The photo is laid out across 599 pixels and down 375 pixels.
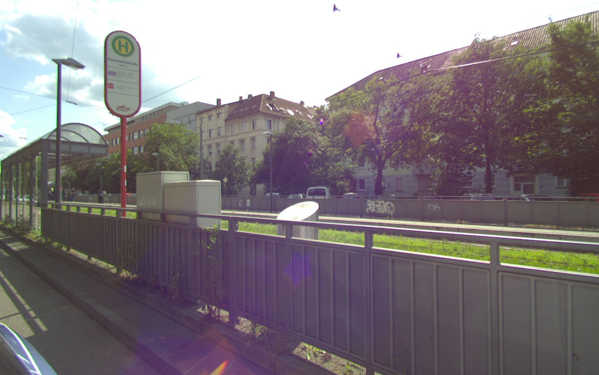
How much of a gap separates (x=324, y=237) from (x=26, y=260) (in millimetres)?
7762

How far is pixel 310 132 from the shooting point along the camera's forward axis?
32.9 metres

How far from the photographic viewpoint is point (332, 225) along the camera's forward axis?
44.0 ft

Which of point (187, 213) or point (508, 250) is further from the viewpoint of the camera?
point (508, 250)

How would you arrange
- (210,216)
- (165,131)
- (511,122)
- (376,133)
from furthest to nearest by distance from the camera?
1. (165,131)
2. (376,133)
3. (511,122)
4. (210,216)

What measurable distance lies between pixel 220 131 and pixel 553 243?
63.4 metres

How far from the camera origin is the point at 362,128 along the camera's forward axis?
2848 cm

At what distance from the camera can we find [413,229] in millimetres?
11209

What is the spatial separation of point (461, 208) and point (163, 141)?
1875 inches

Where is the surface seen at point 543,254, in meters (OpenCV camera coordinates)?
(5.30, 1.41, 7.44)

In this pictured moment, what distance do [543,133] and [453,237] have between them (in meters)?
14.8

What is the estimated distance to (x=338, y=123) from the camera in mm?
27722

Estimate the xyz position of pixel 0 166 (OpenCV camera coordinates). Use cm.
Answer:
(-1280, -88, 1409)

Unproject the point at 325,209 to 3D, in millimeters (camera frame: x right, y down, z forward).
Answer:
(1306, 1054, 16767)

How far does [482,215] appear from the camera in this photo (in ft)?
39.6

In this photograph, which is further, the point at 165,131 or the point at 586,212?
the point at 165,131

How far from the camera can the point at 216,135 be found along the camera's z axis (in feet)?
222

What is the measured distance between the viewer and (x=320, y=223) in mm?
13851

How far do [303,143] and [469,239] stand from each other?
24073mm

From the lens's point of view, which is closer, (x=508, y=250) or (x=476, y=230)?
(x=508, y=250)

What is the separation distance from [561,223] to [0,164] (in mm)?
21338

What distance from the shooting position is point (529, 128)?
66.4 feet

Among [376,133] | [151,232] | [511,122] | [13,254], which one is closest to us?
[13,254]
